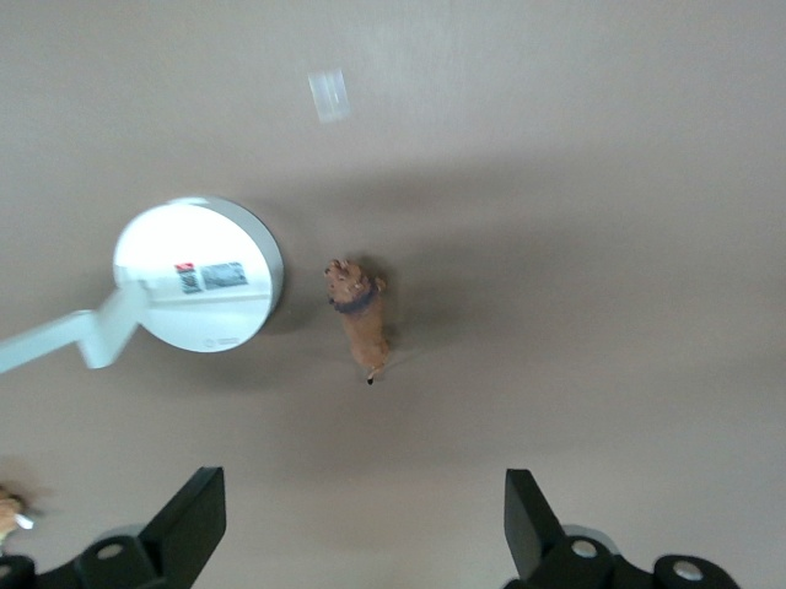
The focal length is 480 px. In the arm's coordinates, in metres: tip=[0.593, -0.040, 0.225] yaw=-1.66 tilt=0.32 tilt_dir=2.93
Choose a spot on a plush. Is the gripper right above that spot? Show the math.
Plush: pixel (353, 291)
Where the gripper would land: (394, 262)
Error right in the picture ≈ -0.024 m
Error up in the picture ≈ 0.006 m (as if seen from straight overhead; perspective puts the point's pixel below the landing spot)
Picture right, in the arm's axes = (cos(yaw), sin(yaw)) = (cos(-1.66), sin(-1.66)) = (-0.089, -0.996)
Picture up, in the arm's axes = (-sin(yaw), cos(yaw)) = (0.996, -0.089)
Move = error right × picture right + error up × picture up = -0.024 × (-0.089, -0.996) + 0.006 × (0.996, -0.089) = (0.008, 0.023) m
New position = tip + move = (0.593, -0.040) + (0.008, 0.023) = (0.601, -0.017) m
Length of the move = √(0.008² + 0.023²) = 0.024 m
Lined up (within 0.02 m)? 0.024 ≥ 0.02, so no
